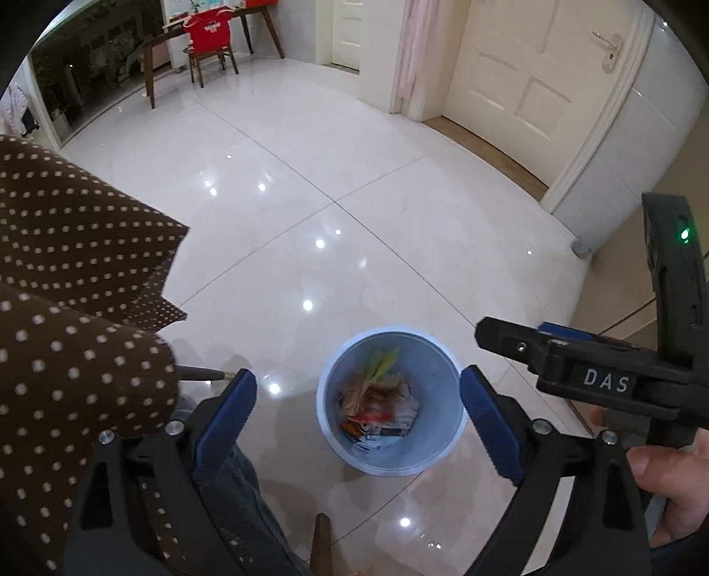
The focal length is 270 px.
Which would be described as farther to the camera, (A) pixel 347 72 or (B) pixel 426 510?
(A) pixel 347 72

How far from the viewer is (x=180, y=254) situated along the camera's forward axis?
0.816m

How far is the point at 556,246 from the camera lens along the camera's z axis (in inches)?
37.98

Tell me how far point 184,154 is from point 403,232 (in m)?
1.240

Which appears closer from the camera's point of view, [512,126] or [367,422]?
[367,422]

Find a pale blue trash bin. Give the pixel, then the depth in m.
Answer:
(438, 448), 0.393 m

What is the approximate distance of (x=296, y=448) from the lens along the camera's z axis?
0.580 meters

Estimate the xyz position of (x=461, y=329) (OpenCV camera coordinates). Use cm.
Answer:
(30.2, 9.6, 75.1)

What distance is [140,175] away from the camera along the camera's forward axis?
1053 mm

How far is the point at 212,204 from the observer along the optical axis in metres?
0.931

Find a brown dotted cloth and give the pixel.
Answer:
[66,275]

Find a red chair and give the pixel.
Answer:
[208, 40]

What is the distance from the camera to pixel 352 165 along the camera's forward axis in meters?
1.065

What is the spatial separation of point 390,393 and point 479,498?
41.0 cm

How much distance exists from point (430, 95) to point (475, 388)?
166.5cm

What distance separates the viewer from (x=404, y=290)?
0.799 m

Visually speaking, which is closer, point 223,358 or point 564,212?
point 223,358

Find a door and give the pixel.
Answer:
(540, 75)

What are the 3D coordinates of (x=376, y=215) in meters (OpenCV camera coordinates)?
(0.070, -0.287, 0.932)

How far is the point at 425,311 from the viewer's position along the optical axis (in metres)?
0.770

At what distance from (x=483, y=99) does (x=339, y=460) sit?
1782 millimetres
